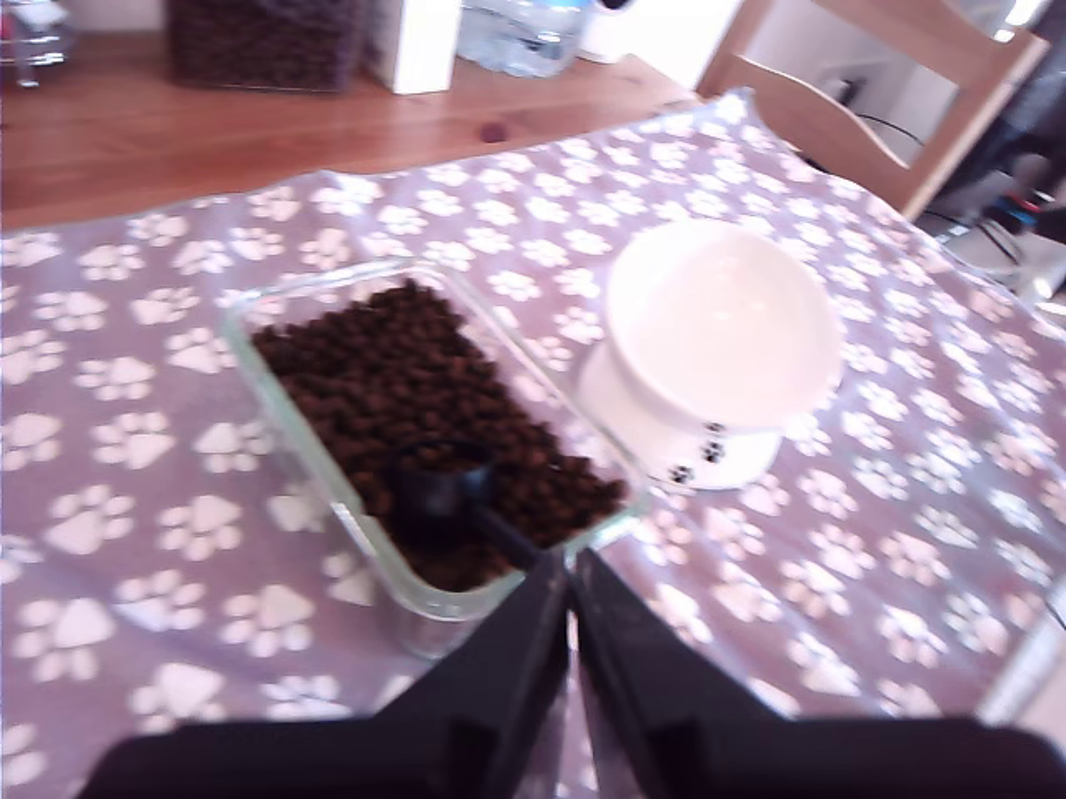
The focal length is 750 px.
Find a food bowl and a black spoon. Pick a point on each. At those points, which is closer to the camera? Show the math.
Food bowl: pixel (720, 350), depth ≈ 42.5 cm
Black spoon: pixel (445, 490), depth ≈ 29.9 cm
Depths: 29.9 < 42.5
Closer: black spoon
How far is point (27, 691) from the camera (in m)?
0.26
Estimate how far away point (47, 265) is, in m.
0.40
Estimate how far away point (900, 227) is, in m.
0.70
